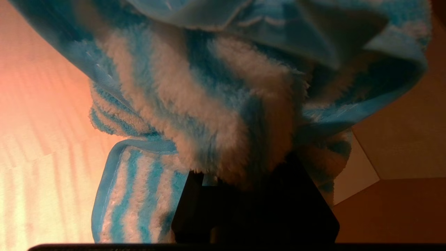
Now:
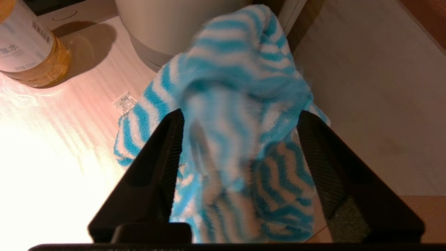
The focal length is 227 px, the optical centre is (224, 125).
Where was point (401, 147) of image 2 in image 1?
[428, 137]
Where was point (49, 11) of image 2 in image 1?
out of view
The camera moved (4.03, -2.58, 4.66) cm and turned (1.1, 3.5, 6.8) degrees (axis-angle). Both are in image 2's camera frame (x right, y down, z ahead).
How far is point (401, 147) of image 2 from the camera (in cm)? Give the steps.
Match in image 1: (428, 137)
Lens distortion: small
Without the rotation = (428, 137) rotated by (-1.1, -3.5, -6.8) degrees = (405, 118)
Parallax in y = 118 - 147 = -29 px
Pixels from centre = 118 - 125 = -7 px
Depth = (focal length × move down - pixels from centre × move ahead) / parallax = (227 × (-2.58) - (-7) × 4.66) / (-29) = (-585.66 - (-32.62)) / (-29) = -553.04 / (-29) = 19.1 cm
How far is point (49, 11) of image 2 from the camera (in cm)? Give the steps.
Match in image 1: out of view, so can't triangulate
Depth ≈ 30.6 cm
